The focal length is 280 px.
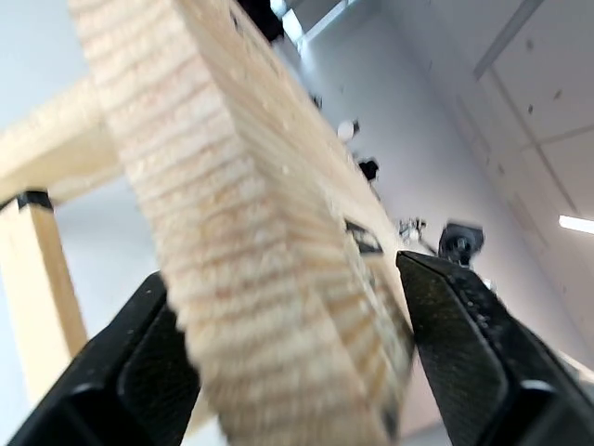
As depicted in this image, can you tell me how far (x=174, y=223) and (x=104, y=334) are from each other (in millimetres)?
28

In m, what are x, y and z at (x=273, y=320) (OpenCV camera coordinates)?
(-0.006, 0.016, 0.056)

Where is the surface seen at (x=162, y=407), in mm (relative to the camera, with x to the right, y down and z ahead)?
(-31, 36, 61)

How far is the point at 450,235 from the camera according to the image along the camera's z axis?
283 mm

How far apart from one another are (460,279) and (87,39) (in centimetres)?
10.5

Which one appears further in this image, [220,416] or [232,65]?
[232,65]

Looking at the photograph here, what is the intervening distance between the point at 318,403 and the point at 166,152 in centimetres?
6.0

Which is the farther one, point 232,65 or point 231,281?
point 232,65

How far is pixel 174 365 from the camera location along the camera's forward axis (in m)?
0.066

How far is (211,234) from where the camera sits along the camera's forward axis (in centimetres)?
5.8

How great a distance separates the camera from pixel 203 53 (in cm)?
6.3

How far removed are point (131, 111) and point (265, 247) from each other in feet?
0.142

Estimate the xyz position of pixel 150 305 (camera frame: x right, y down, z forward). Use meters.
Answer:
(-0.036, 0.015, 0.066)

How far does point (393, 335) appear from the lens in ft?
0.271

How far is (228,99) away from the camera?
2.48 inches

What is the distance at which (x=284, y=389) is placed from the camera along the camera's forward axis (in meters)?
0.055

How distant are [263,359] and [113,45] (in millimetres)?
77

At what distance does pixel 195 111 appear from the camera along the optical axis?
60 millimetres

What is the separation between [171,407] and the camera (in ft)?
0.210
